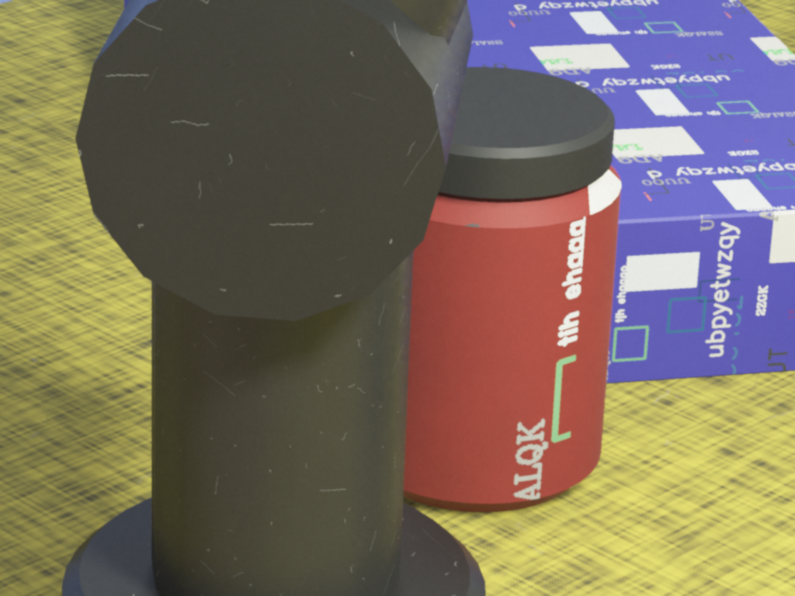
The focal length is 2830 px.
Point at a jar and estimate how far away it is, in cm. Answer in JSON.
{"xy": [514, 298], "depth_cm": 73.0}
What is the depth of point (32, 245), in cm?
91.3
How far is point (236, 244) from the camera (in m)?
0.583
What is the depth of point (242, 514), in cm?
62.3
